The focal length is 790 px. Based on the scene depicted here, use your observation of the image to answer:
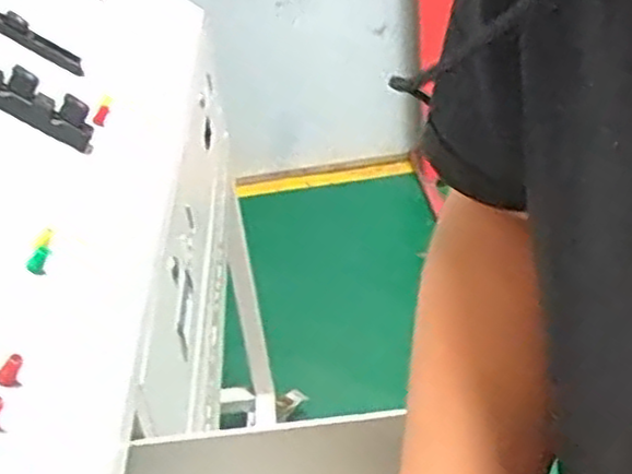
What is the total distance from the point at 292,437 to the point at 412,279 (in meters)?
2.39

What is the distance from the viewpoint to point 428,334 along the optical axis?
0.41 metres

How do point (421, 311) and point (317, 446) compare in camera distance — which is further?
point (317, 446)

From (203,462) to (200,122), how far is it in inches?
26.89

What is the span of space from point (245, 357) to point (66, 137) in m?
1.11

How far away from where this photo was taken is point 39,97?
2.477ft

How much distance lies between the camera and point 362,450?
1.934 feet

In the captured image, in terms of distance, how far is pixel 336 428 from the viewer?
0.58 meters

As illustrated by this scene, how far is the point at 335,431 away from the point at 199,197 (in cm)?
63.4

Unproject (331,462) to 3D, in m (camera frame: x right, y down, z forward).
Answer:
(0.012, 0.169, 0.595)

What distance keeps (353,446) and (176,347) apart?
0.873 ft

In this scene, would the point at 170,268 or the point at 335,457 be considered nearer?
the point at 335,457

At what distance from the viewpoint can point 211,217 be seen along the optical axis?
46.60 inches

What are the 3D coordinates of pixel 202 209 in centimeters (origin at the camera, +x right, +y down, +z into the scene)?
(-16.7, -4.1, 116.3)

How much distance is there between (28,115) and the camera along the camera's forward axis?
0.76 meters

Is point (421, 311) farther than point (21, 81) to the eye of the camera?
No

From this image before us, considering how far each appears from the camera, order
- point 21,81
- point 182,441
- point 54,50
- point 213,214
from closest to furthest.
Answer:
point 182,441
point 21,81
point 54,50
point 213,214

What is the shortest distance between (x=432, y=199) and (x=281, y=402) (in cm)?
119.4

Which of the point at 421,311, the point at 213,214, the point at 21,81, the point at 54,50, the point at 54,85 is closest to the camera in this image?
the point at 421,311

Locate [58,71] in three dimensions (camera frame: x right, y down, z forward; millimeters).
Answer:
(-291, -187, 884)

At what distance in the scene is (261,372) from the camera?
1.84 meters

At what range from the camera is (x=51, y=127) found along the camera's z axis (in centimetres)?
76.9

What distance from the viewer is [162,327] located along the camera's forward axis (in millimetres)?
756
